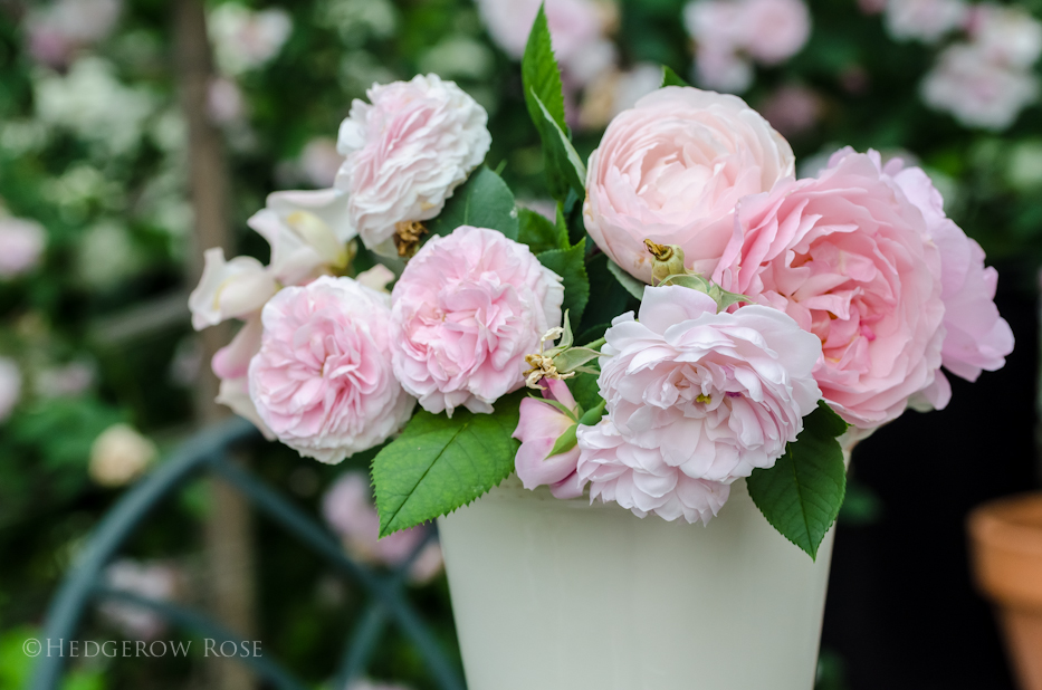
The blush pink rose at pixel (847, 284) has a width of 10.0 centimetres.
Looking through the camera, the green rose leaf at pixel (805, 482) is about 47.3 centimetres away.
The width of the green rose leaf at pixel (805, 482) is 3.5 centimetres.
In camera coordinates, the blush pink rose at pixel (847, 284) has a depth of 47.7 centimetres.
